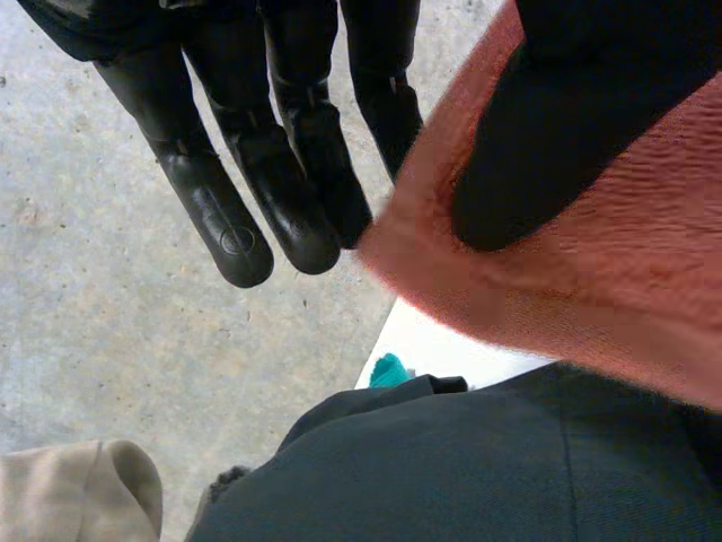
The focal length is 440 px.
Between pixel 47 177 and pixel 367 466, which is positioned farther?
pixel 47 177

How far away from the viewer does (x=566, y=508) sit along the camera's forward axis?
4.08 inches

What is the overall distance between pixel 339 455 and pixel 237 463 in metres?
0.43

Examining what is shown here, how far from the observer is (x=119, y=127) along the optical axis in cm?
48.5

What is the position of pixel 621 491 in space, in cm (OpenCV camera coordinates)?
(6.2, 5.2, 10.5)

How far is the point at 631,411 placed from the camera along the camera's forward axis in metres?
0.13

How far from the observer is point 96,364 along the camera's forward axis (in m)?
0.49

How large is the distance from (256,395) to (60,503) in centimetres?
39.3

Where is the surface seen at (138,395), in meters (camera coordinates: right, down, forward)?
(-0.255, 0.138, 0.500)

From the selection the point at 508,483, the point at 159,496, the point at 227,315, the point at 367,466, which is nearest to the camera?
the point at 508,483

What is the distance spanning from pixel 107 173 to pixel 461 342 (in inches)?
16.65

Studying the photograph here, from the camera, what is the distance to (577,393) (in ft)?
0.49

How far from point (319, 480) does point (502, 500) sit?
5.5 cm

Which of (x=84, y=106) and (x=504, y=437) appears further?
(x=84, y=106)

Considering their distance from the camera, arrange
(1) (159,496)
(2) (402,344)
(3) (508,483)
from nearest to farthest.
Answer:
(3) (508,483) → (1) (159,496) → (2) (402,344)

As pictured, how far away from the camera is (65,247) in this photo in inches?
18.93

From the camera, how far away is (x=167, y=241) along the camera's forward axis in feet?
1.64

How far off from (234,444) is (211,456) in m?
0.03

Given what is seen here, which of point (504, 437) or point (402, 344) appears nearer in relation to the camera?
point (504, 437)

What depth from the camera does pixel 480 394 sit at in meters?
0.17

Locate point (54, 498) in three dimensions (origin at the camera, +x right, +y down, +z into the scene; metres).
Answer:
(-0.096, 0.070, 0.137)

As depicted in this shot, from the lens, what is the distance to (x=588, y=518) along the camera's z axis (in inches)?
3.94

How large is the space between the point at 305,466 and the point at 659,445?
0.10m
